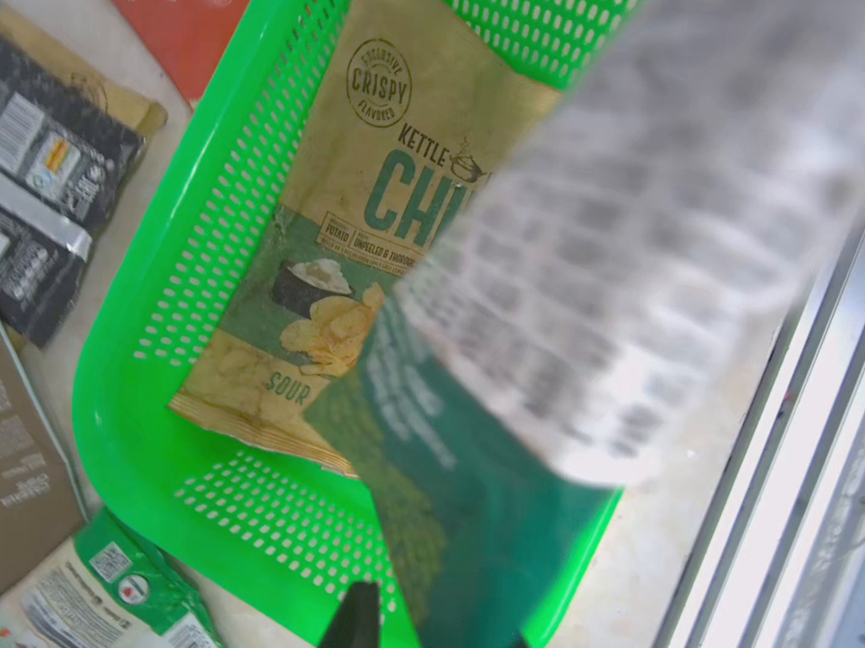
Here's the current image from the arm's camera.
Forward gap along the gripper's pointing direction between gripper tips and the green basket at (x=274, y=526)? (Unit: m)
~0.099 metres.

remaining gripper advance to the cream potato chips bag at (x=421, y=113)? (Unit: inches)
~9.8 inches.

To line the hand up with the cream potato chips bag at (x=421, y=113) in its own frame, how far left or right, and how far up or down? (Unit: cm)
1.0 centimetres right, 10.0 centimetres up.

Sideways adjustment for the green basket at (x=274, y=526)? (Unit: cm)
7.2 centimetres left.

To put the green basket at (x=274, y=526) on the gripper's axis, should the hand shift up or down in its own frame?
Down.

